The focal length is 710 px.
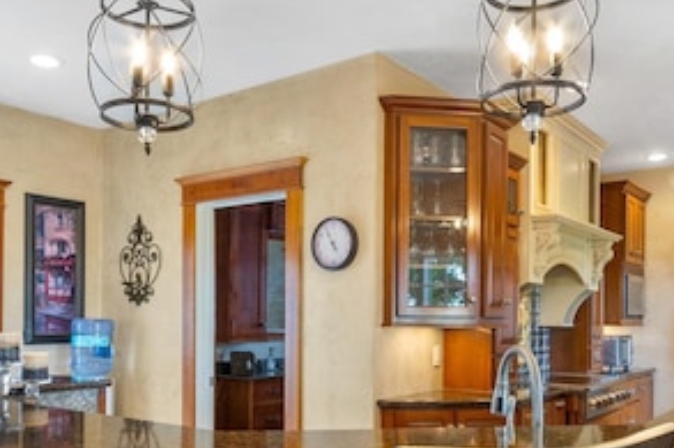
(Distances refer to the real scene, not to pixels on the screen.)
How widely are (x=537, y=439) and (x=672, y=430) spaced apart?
56 cm

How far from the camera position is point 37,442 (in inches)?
63.9

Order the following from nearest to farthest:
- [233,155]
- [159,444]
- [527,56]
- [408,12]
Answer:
[159,444] → [527,56] → [408,12] → [233,155]

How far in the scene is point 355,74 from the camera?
13.0ft

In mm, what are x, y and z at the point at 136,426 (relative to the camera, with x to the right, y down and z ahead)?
(-540, 549, 1879)

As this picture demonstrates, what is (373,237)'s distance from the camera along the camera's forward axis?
3.79 metres

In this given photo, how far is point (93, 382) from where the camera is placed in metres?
4.78

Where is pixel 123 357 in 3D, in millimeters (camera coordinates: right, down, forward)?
(-1568, 988, 5148)

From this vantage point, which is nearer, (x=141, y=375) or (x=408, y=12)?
(x=408, y=12)

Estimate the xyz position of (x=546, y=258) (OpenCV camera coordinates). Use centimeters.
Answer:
(141, 24, 478)

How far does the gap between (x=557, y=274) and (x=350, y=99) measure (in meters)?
2.54

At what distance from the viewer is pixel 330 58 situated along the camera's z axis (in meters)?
3.96

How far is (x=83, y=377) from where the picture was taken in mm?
4936

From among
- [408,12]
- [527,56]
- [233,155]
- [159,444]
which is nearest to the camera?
[159,444]

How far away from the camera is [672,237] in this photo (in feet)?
21.9

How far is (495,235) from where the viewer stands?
4104mm

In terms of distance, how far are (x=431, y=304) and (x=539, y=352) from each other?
1837mm

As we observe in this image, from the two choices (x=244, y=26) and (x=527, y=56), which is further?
(x=244, y=26)

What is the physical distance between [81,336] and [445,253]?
2.70 meters

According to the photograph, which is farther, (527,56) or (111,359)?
(111,359)

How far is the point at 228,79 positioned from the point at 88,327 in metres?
2.06

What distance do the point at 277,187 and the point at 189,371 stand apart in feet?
4.70

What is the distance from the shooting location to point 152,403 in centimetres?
489
